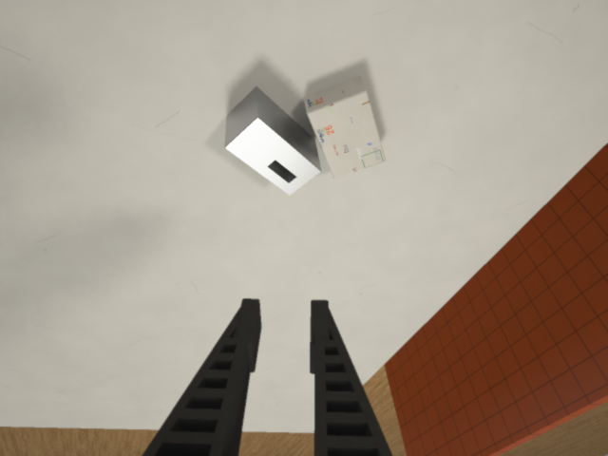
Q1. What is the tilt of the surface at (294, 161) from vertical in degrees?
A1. 90

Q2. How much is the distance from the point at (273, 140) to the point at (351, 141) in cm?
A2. 6.6

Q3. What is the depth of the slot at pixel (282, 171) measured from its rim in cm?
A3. 1.7

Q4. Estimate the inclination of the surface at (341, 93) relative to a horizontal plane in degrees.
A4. 90

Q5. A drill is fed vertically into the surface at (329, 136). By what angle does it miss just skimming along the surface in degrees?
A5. 90

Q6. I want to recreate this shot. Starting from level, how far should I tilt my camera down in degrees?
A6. 44

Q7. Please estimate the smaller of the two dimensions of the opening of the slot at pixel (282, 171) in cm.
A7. 0.9

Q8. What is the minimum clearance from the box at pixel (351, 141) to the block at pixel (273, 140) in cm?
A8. 0.4

